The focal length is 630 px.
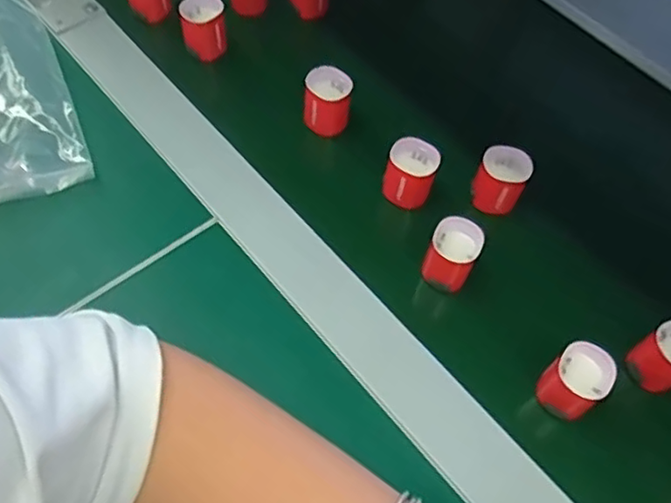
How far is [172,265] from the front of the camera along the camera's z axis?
0.37 meters

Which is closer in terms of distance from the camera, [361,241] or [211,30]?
[211,30]

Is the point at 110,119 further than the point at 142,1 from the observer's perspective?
No

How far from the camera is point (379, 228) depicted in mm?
584

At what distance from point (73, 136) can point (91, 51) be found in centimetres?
7.8

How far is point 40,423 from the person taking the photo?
205 mm

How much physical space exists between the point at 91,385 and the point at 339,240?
362 millimetres

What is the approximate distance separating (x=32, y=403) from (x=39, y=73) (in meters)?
0.28

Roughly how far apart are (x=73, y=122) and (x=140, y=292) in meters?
0.12

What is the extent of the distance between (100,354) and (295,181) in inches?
12.94

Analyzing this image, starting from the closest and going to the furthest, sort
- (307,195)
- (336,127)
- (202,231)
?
(202,231), (336,127), (307,195)

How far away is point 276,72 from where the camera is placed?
527 mm

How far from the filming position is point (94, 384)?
0.23m

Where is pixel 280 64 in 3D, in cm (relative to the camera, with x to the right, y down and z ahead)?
(-4.6, -15.7, 52.6)

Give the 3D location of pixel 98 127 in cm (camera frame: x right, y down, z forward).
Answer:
(-15.0, -7.8, 39.8)

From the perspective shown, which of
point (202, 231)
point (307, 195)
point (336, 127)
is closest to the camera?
point (202, 231)

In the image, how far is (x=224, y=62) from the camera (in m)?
0.50

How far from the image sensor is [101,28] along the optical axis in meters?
0.46

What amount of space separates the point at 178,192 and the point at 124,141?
0.05m

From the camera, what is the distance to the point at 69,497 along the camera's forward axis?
240mm

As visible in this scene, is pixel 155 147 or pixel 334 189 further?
pixel 334 189

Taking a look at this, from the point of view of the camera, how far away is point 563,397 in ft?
1.10

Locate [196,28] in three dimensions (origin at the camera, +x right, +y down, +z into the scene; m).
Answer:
(-0.098, -0.156, 0.441)
